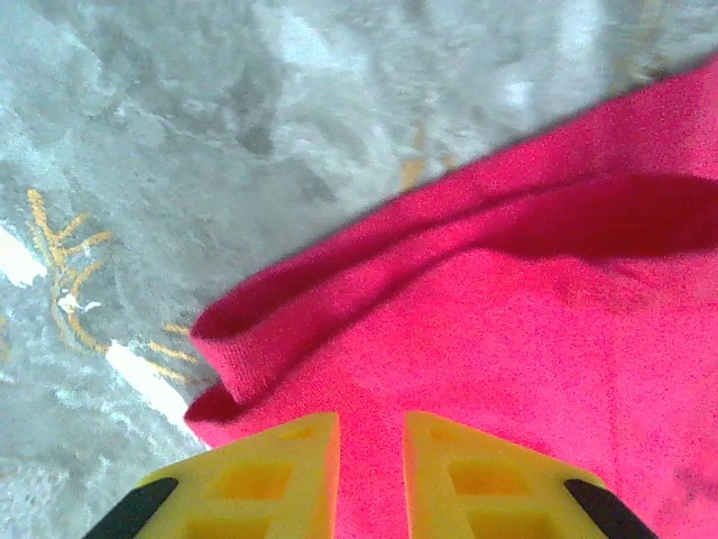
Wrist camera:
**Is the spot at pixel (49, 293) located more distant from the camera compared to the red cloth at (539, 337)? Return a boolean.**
false

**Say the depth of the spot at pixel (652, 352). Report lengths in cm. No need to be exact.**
14 centimeters

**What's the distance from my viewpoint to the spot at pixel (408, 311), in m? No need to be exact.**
0.11 meters

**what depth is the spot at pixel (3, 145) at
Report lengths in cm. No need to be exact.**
8 centimeters

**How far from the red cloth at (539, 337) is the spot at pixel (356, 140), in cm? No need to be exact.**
8 centimeters

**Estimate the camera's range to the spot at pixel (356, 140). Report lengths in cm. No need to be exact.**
10 centimeters

